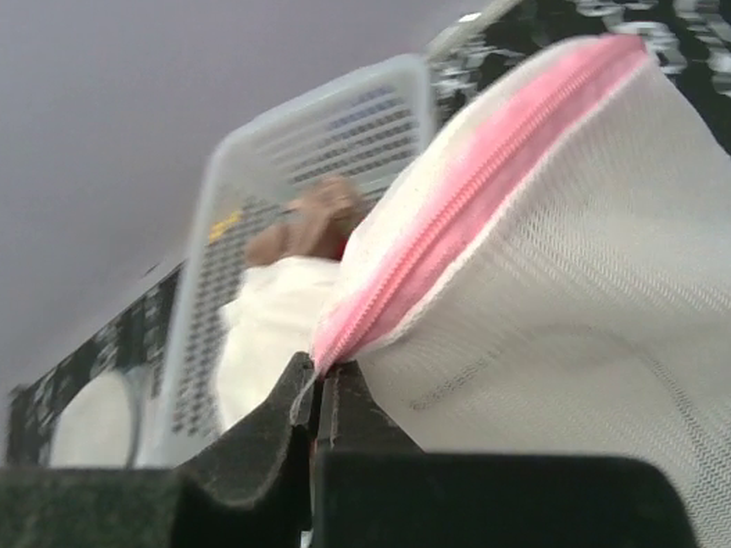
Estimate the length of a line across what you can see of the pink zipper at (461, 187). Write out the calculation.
Real size ≈ 1.3 cm
Edge pixels: (443, 171), (492, 216)
Apparent size = √((492 - 443)² + (216 - 171)²) = 67 px
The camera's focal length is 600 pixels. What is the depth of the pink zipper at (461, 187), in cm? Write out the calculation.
Depth = focal length · real size / apparent size = 600 · 1.3 / 67 = 11.6 cm
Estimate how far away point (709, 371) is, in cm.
12.9
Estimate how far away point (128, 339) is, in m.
0.802
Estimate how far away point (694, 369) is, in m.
0.130
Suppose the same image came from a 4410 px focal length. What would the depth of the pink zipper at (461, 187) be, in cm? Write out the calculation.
Depth = focal length · real size / apparent size = 4410 · 1.3 / 67 = 85.6 cm
